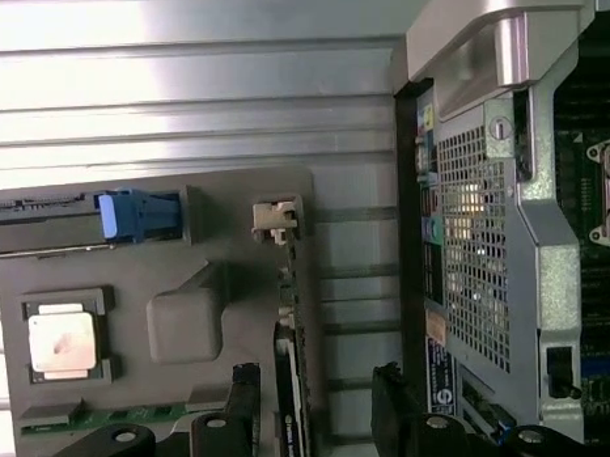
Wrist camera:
Question: Estimate depth: the point at column 386, row 201. [millimetres] Number only.
Answer: 362

Question: Quick one: depth of the point at column 392, row 100 (millimetres)? Number only.
Answer: 358

Question: How far from the point at column 596, row 174 is the point at column 406, row 312 (millimetres)? Number only.
Answer: 158

Question: Going by depth from the camera, is the gpu located at column 289, row 406 the nearer one relative to the point at column 398, row 139? Reply YES or NO.
Answer: YES

Question: How far from the camera would you say the point at column 406, row 312 is (millimetres)? Number only.
Answer: 349

Question: What is the Euclidean distance between the gpu located at column 289, row 406 and the point at column 398, row 139 (millimetres)? Number only.
Answer: 182

